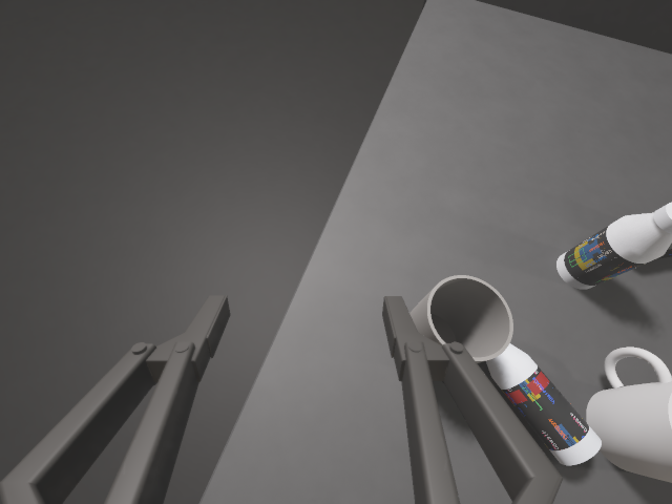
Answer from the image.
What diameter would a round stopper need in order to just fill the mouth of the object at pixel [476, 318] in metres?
0.071
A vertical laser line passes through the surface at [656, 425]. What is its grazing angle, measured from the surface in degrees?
0
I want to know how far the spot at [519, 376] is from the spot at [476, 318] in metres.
0.072
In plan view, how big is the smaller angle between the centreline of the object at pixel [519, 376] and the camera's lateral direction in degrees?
56
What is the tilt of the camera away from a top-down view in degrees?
27
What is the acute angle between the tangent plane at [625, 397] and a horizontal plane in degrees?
88
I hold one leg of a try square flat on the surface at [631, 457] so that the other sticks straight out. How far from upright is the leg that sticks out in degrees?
87
